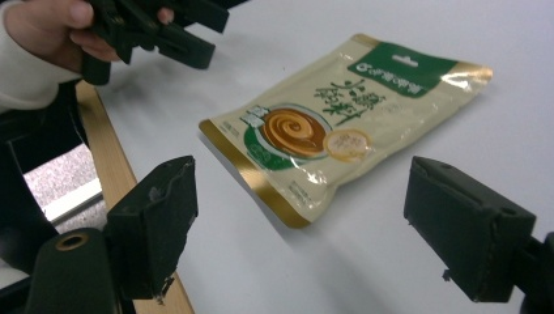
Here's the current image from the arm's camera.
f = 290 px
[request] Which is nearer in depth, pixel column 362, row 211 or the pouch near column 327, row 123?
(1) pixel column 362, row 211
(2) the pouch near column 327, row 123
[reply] 1
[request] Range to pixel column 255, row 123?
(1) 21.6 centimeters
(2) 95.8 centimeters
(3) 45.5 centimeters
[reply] 1
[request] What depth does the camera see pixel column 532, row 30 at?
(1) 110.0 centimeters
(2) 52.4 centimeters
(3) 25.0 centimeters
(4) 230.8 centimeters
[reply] 3
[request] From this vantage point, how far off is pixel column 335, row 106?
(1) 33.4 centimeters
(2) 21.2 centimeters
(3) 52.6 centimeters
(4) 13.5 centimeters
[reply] 2
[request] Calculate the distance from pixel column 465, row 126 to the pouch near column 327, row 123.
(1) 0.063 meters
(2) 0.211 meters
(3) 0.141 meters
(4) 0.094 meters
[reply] 4
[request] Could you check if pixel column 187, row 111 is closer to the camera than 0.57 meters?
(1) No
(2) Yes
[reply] 2
